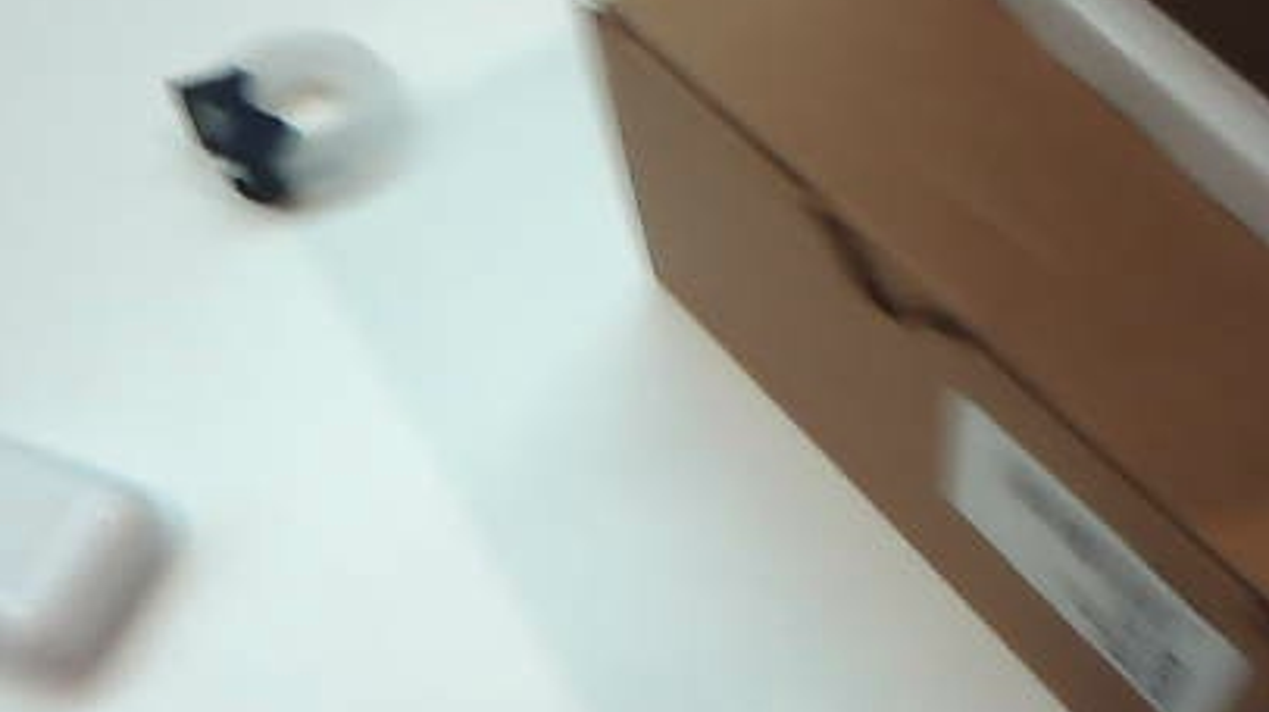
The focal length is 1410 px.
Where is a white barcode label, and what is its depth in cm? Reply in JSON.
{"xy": [1064, 551], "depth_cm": 23.7}
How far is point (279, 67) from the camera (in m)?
0.393
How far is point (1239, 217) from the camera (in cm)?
22.6
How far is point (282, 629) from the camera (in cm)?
30.8
